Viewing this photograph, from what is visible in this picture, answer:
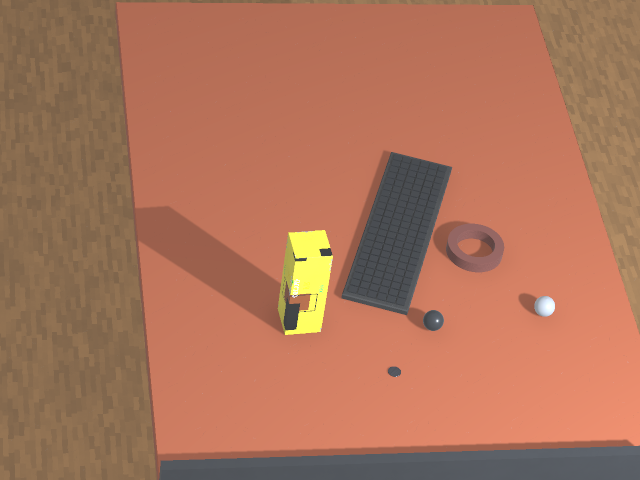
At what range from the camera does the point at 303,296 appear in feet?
12.10

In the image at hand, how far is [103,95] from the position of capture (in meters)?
5.22

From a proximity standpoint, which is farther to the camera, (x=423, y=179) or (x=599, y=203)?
(x=599, y=203)

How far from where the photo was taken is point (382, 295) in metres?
3.83

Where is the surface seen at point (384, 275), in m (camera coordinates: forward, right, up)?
(3.872, 0.125, -0.069)

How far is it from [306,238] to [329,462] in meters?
0.48

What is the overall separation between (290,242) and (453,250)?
0.43 m

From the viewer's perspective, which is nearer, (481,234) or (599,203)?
(481,234)

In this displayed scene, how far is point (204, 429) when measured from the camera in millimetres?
3571

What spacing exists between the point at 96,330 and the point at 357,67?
88.4 cm

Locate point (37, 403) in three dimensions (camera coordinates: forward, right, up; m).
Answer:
(4.458, -0.628, -0.363)

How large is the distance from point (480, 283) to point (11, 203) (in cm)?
146.6

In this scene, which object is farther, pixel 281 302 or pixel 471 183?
pixel 471 183

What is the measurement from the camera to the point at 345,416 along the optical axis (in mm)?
3629

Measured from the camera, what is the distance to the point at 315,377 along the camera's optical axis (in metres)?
3.69

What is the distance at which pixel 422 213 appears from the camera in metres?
4.01

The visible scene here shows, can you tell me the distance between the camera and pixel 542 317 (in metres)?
3.86
